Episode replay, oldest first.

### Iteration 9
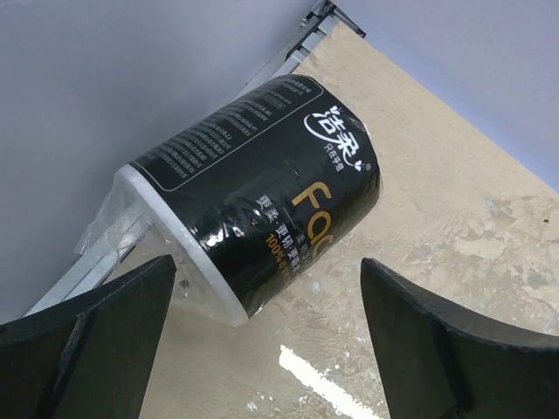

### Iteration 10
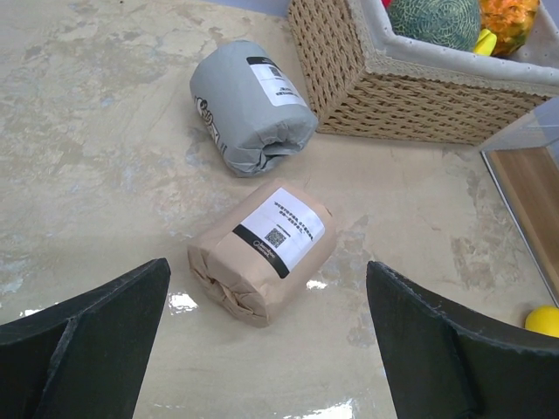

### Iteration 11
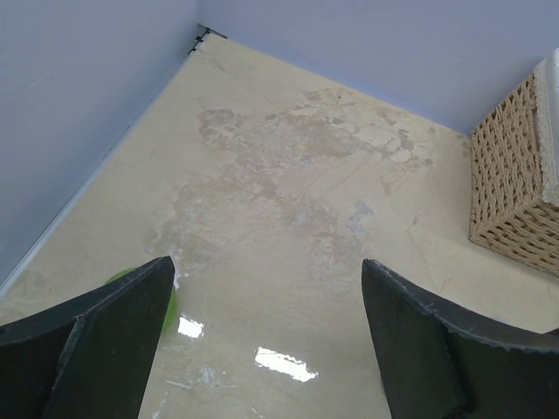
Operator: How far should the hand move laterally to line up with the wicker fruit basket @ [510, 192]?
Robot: Close to 12.4 inches right.
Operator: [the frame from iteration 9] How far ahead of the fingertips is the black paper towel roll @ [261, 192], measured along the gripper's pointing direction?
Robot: Approx. 0.9 inches.
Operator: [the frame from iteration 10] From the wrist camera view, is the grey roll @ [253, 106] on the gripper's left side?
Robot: Yes.
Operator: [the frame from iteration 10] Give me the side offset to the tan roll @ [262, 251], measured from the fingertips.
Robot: About 0.4 inches left.
